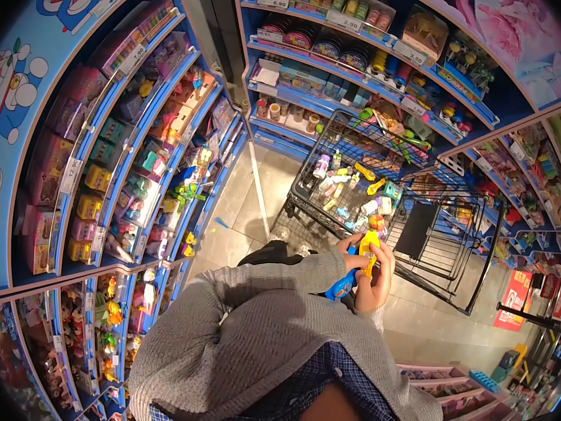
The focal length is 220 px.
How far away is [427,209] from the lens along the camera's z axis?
83.0 cm

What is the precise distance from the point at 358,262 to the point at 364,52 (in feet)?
2.079

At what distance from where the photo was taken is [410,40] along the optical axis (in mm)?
348

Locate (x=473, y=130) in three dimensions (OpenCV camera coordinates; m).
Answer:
(0.695, -0.292, 0.504)

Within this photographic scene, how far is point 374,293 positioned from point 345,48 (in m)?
0.687

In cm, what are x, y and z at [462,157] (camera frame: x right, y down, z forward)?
(92.5, -27.2, 78.4)

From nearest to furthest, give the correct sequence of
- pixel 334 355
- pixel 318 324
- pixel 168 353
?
1. pixel 168 353
2. pixel 334 355
3. pixel 318 324

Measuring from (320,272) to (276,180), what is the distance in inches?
45.76

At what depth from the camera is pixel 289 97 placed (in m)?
0.843

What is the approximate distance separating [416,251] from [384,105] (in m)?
0.647

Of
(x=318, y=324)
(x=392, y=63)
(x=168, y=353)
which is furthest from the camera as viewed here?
(x=392, y=63)

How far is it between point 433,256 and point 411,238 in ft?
0.542

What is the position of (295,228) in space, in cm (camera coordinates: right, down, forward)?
(9.9, 12.2, 144.0)

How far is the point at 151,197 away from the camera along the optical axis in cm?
78.1

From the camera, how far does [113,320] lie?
708 mm

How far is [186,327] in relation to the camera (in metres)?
0.205

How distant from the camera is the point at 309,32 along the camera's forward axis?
1.700ft

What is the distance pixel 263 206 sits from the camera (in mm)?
1450

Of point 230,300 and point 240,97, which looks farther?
point 240,97

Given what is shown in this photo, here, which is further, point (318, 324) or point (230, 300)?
point (230, 300)

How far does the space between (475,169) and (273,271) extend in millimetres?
1192

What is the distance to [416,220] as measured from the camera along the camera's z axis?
0.873 meters

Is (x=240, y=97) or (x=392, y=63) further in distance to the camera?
(x=240, y=97)
